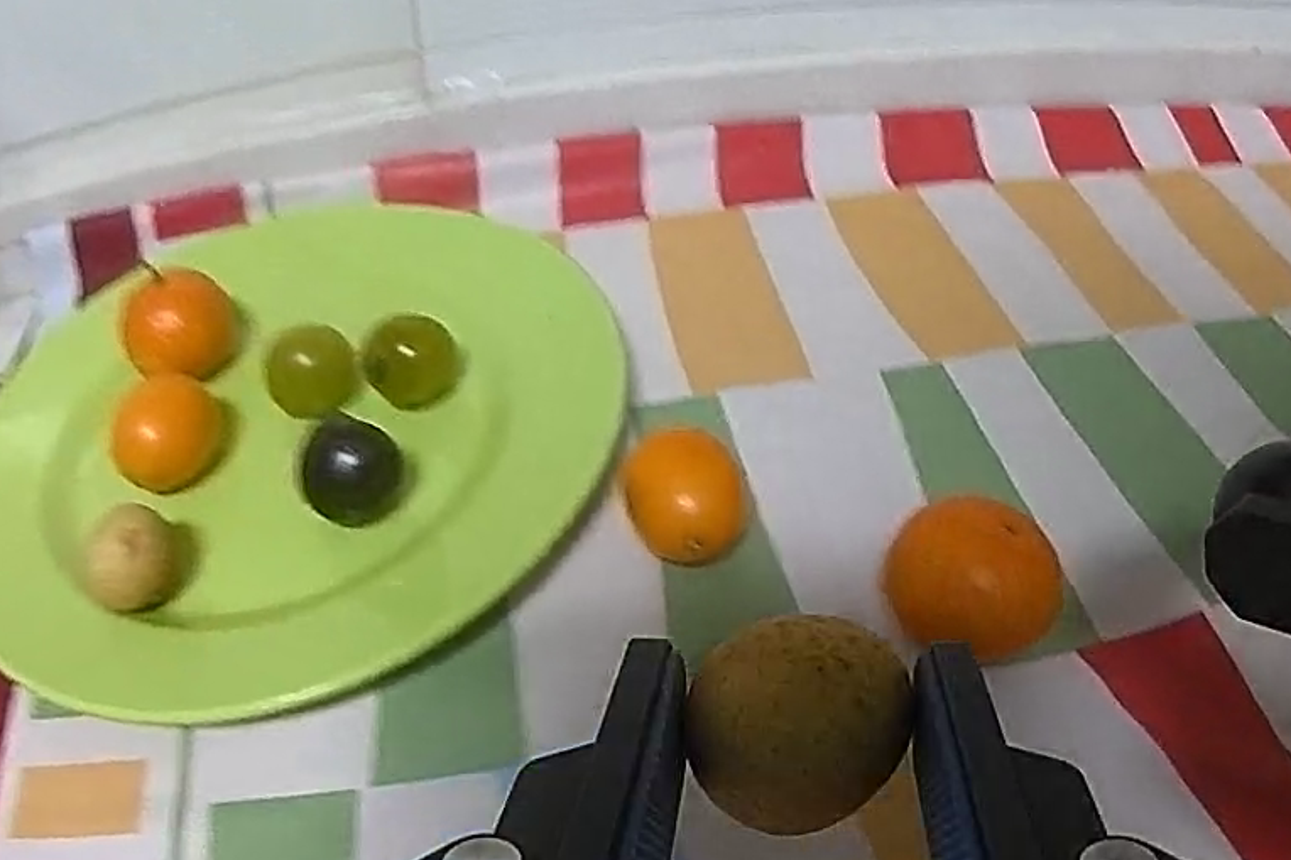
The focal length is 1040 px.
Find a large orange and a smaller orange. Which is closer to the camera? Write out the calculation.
Large orange: pixel (974, 568), depth ≈ 22.2 cm
Smaller orange: pixel (683, 484), depth ≈ 24.9 cm
Depths: 22.2 < 24.9
Answer: large orange
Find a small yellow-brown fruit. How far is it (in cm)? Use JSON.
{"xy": [805, 705], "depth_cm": 11.0}
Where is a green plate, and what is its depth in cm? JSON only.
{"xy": [288, 614], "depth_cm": 23.2}
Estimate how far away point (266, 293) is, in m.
0.332
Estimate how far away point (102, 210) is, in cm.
34.5
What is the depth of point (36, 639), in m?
0.206
